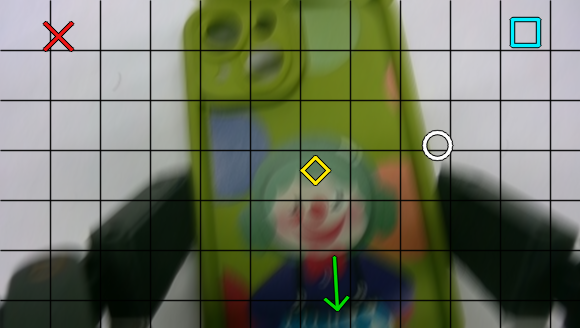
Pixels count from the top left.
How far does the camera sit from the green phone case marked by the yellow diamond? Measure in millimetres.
87
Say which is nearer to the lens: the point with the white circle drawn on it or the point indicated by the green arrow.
point indicated by the green arrow
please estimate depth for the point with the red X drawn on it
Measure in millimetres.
116
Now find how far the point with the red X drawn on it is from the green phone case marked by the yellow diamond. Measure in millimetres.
116
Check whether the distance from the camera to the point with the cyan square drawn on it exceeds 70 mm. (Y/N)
Y.
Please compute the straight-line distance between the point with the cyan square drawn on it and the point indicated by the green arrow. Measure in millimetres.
127
